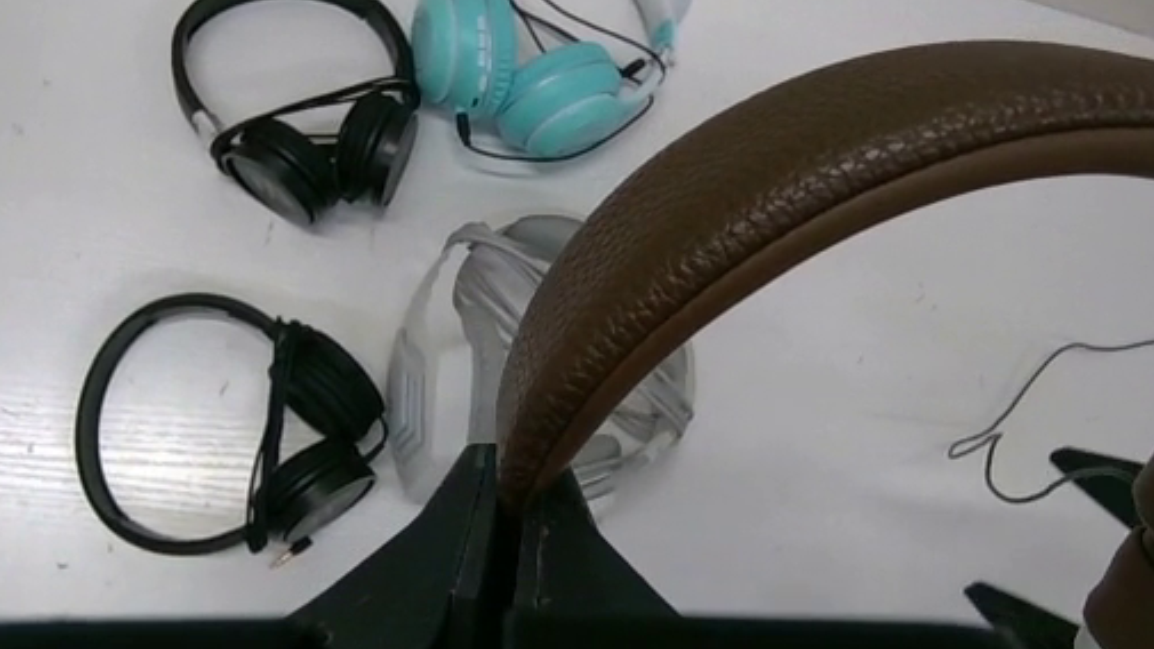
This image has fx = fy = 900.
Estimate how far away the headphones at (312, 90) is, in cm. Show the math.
Physical size ≈ 14.2 cm
Endpoints: (190, 122), (412, 65)
Size in the image = √((412 − 190)² + (122 − 65)²) = 229 px
Depth = focal length × physical size ÷ size in the image = 900 × 14.2 ÷ 229 = 55.8 cm
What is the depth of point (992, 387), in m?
0.727
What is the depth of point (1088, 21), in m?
0.825
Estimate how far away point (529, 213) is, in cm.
56.4
